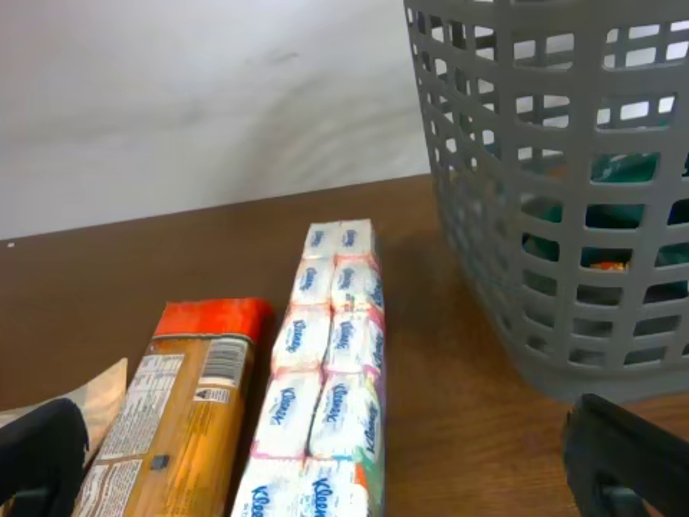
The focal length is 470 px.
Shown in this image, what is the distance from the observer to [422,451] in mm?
275

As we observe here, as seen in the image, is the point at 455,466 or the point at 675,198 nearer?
the point at 675,198

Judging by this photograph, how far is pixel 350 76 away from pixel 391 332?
1.077ft

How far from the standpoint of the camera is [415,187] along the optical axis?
1.917 ft

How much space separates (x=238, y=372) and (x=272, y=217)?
0.293 m

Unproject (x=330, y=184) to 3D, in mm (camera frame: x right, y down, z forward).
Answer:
(-18, -98, 618)

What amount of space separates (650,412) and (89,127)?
632 mm

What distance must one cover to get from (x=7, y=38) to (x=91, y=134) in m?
0.128

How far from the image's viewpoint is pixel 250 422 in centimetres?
30.6

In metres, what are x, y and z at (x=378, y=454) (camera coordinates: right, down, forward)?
(0.016, 0.093, 0.220)

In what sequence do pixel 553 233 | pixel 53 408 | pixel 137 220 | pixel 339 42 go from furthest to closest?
pixel 137 220 > pixel 339 42 > pixel 553 233 > pixel 53 408

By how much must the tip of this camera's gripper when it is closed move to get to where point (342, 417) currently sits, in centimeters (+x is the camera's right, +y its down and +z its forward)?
(0.1, 4.0, 12.2)

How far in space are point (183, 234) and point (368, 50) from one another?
1.014ft

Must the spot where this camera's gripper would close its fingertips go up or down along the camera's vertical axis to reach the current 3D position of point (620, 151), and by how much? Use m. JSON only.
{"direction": "up", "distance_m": 0.073}

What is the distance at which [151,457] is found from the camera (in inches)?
10.10

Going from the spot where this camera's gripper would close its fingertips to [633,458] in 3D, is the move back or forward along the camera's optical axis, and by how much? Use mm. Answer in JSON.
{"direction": "back", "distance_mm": 23}

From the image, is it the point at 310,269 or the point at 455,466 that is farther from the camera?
the point at 310,269

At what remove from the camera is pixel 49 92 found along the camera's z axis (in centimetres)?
55.0

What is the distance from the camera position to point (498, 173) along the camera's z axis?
0.217 m

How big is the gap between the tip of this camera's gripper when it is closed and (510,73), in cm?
15.0

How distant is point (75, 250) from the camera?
1.901ft

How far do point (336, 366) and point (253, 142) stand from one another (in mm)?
412

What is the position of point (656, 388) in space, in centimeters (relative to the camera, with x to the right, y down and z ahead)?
(18.2, 7.6, 27.1)

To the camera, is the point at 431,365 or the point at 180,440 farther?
the point at 431,365

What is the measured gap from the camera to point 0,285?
532 millimetres

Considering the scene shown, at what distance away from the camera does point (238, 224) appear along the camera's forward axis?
568mm

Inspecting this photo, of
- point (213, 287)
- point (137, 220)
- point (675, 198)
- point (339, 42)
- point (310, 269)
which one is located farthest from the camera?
point (137, 220)
